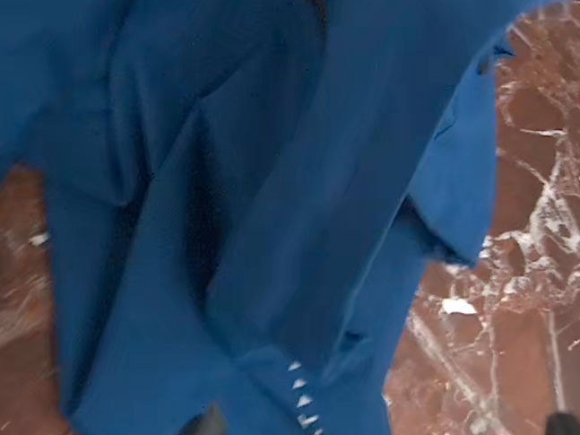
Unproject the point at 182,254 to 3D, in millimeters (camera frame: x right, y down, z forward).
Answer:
(-52, 15, 328)

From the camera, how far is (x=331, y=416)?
1.135 feet

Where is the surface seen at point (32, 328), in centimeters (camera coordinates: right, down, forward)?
(-11.9, 4.6, 32.5)

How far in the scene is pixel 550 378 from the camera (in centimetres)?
43.0

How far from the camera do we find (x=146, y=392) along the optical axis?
0.317 metres

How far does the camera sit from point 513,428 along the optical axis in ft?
1.324

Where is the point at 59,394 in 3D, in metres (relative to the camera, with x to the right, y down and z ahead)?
(-0.103, 0.072, 0.318)

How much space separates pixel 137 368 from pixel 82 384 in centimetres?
2.5

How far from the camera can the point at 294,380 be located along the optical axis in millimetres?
341

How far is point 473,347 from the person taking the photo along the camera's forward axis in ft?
1.361

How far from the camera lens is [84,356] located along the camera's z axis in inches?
12.52

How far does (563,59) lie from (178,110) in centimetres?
44.1

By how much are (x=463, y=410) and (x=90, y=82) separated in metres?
0.289

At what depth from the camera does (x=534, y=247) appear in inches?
18.53

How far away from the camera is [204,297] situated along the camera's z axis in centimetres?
32.8
